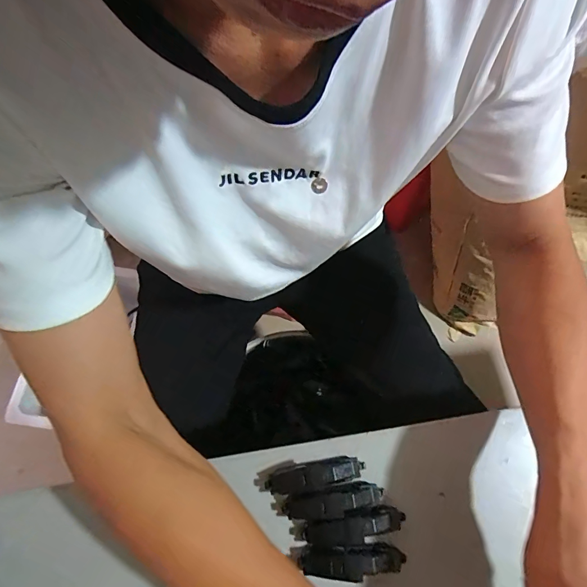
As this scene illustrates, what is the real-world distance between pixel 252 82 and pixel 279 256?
0.149 m

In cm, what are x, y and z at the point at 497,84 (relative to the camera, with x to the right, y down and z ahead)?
(12.3, -12.6, 22.6)

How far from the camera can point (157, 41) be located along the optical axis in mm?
175

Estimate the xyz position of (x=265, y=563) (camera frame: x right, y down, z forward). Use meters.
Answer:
(-0.018, 0.169, 0.234)

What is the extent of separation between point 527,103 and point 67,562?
1.531 ft

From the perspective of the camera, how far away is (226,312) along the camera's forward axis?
20.38 inches

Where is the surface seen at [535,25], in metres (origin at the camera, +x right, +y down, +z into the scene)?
(0.135, -0.150, 0.209)

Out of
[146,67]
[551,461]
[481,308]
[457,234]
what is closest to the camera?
[146,67]

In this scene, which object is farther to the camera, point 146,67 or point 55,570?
point 55,570

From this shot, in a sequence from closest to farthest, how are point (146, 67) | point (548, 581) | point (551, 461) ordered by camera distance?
1. point (146, 67)
2. point (548, 581)
3. point (551, 461)

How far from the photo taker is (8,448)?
0.795 meters

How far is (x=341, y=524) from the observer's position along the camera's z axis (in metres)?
0.285

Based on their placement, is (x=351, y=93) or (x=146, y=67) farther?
(x=351, y=93)

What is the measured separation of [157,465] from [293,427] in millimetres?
300

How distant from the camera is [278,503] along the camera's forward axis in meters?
0.309

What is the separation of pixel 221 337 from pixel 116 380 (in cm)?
26.7

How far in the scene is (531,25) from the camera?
0.684 feet

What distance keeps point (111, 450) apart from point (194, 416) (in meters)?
0.241

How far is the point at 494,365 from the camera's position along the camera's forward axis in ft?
2.993

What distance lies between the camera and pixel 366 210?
298mm

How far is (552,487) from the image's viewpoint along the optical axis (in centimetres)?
24.1
